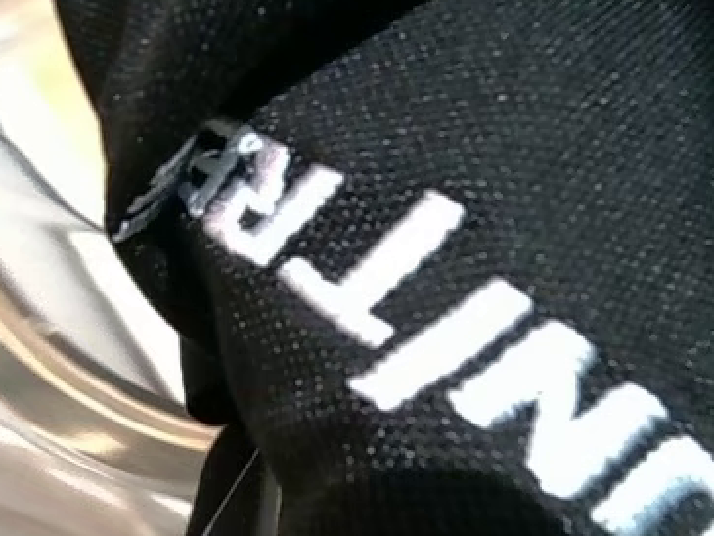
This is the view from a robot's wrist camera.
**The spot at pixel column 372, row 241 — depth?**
7.0 cm

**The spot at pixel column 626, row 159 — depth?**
7.3 cm

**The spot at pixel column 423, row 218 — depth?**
7.0 cm

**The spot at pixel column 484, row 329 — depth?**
6.7 cm

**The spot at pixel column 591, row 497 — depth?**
6.3 cm

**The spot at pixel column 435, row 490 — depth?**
6.3 cm

